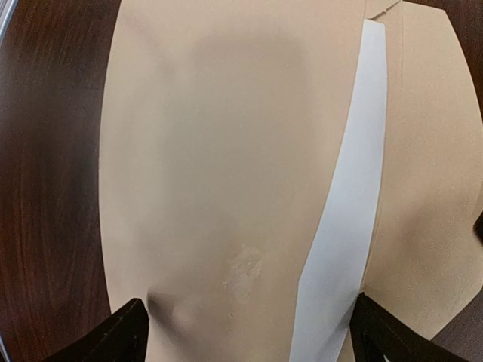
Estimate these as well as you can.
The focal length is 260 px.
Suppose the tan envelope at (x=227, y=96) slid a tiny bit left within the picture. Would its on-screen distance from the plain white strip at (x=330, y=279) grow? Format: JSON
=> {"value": "yes"}
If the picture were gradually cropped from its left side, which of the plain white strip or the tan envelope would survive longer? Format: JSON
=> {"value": "the plain white strip"}
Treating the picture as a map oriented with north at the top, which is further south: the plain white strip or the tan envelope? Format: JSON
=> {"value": "the plain white strip"}
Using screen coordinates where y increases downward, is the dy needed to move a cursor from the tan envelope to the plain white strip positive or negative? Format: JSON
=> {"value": "positive"}
